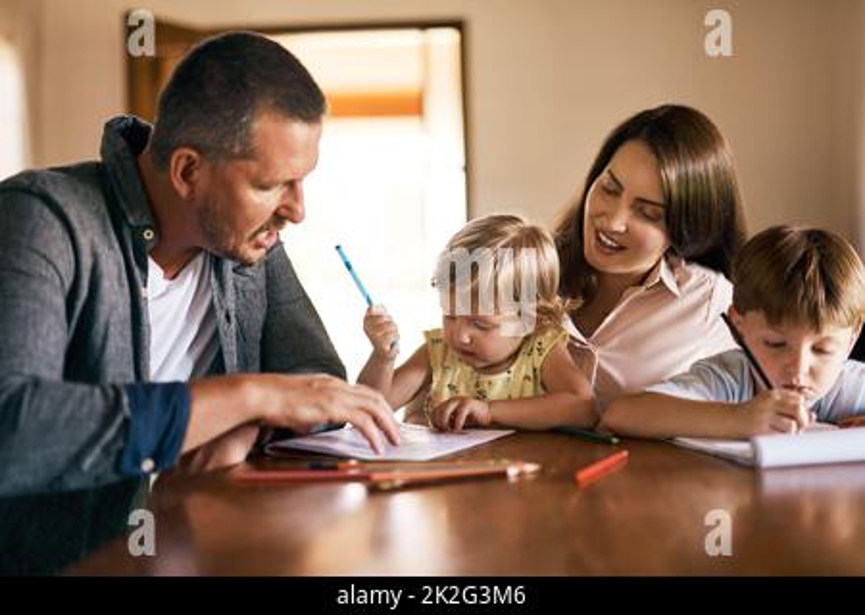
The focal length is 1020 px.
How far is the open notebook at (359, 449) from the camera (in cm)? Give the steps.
Edges: (269, 446), (512, 430)
Real size: about 30.3 cm
Size in pixels = sqrt((512 - 269)^2 + (446 - 430)^2) = 244 px
Distance from the camera = focal length * real size / size in pixels = 1020 * 30.3 / 244 = 126.7 cm
